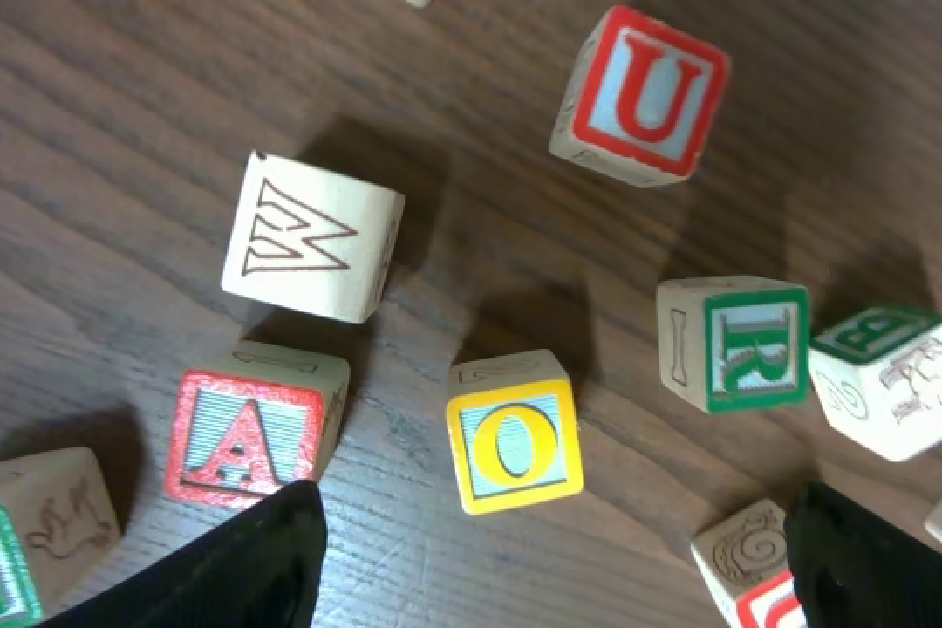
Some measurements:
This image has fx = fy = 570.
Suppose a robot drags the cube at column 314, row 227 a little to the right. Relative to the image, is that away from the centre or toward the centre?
Toward the centre.
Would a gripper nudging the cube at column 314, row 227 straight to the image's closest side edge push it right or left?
Left.
